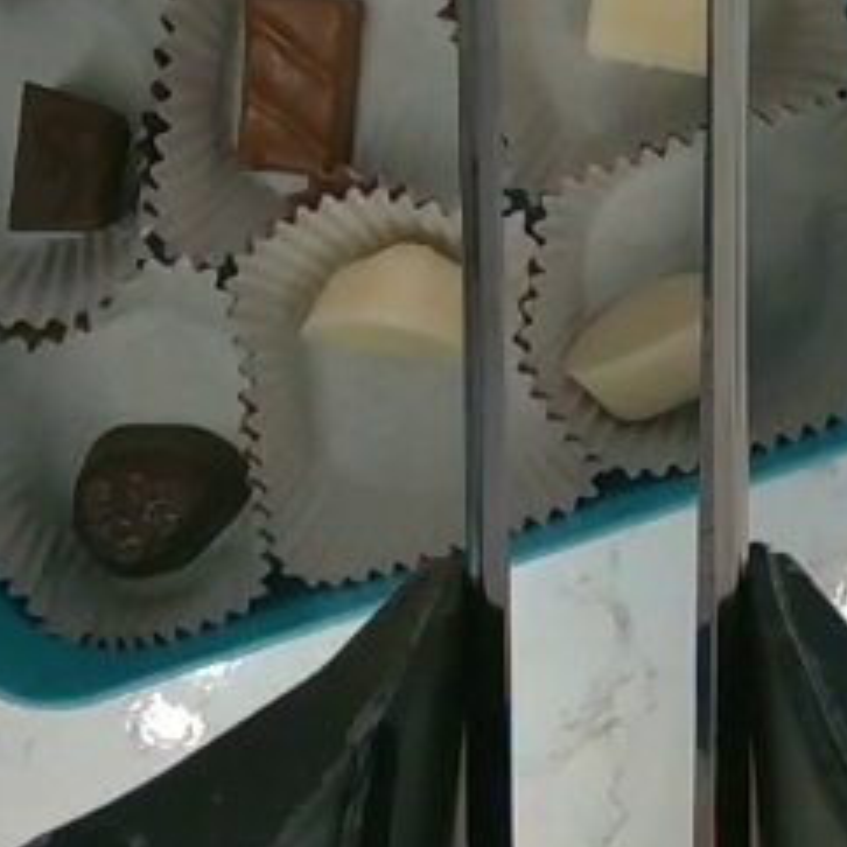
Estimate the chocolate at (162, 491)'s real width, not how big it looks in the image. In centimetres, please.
Approximately 3.3 cm
